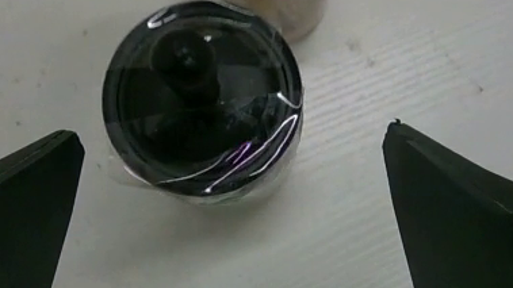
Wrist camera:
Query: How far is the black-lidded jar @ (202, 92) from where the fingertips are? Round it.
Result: 2cm
